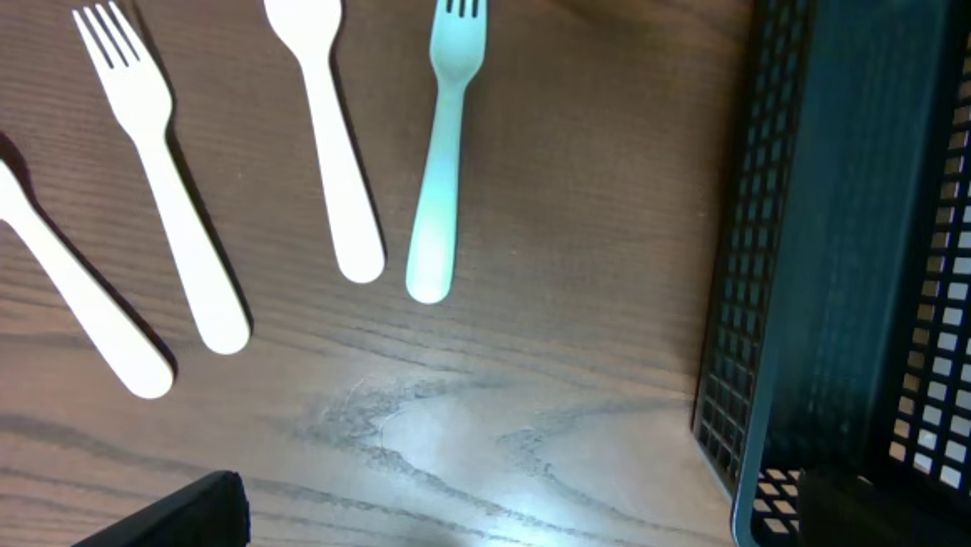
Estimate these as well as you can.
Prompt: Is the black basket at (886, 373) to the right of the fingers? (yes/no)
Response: Yes

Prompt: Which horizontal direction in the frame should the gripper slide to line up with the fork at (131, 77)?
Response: Left

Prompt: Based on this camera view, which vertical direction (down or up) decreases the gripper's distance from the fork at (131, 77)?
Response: Up

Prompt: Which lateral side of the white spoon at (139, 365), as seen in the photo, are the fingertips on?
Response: Right

